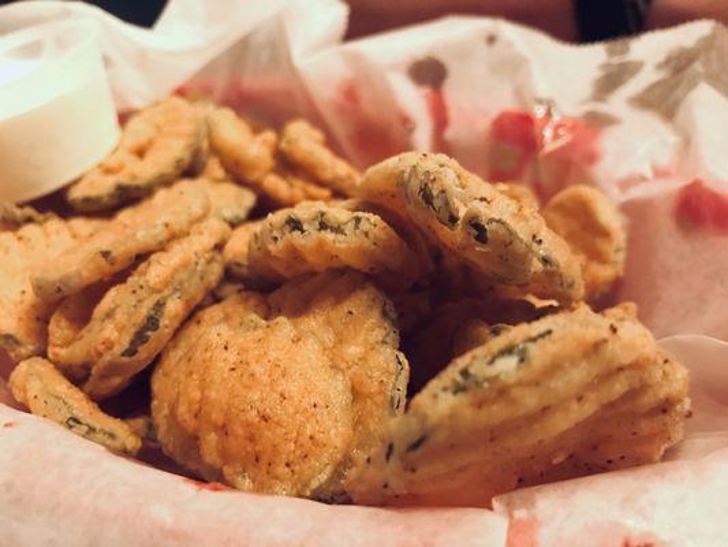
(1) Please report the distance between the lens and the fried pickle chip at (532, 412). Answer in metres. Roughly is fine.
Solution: 0.16 m or so.
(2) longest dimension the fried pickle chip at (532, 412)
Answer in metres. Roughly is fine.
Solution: Around 0.05 m long.
